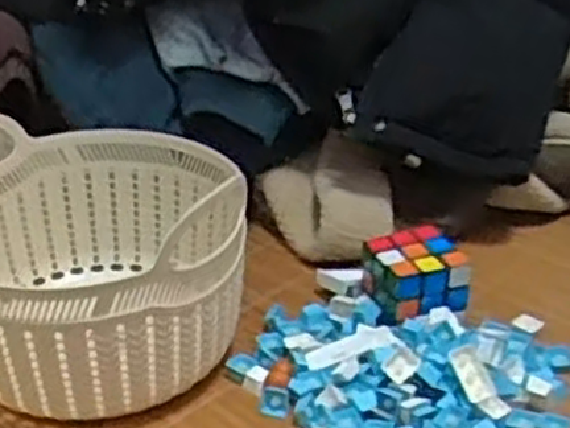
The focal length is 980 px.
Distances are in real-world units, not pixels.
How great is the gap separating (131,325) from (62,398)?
0.242ft

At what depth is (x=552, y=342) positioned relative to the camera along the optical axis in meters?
0.74

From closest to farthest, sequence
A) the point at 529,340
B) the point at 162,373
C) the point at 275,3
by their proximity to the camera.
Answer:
the point at 162,373 → the point at 529,340 → the point at 275,3

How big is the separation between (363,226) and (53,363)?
1.061ft

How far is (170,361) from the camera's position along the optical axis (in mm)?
646

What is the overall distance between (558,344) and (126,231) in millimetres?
350

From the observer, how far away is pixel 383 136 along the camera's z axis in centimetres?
83.2

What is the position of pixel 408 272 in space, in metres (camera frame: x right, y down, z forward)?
(0.089, 0.043, 0.722)

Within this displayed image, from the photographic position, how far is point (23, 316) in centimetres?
58.8

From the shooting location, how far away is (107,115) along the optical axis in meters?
0.83

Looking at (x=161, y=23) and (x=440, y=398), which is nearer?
(x=440, y=398)

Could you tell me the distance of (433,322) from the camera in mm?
722

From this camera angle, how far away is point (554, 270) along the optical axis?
0.83 meters

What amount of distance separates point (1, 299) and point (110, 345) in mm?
73

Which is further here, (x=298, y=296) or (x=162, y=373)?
(x=298, y=296)

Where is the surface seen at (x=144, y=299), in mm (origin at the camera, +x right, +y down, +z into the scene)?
(-87, 52, 601)

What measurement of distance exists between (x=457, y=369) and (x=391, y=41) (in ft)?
1.05

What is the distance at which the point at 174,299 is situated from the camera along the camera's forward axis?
0.61m

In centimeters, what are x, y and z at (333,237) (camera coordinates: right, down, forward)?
(4.1, 2.0, 84.2)

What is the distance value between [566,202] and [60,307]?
50.7cm

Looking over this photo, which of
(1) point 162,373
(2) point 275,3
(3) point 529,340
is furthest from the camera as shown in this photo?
(2) point 275,3

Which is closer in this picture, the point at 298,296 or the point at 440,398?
the point at 440,398

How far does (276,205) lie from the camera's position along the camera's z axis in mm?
876
